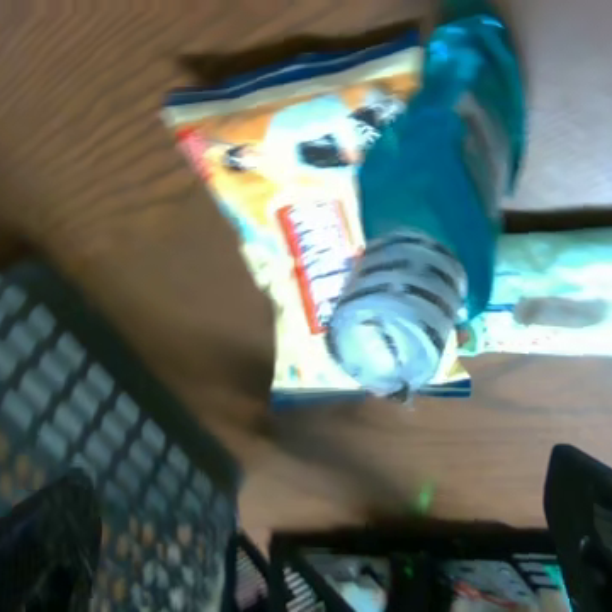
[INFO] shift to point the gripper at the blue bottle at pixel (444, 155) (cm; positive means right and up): [4.1, 4.3]
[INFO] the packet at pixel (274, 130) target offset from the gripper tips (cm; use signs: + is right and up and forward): [-1.7, 3.6, 21.3]
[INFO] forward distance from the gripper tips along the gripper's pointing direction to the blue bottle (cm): 9.6
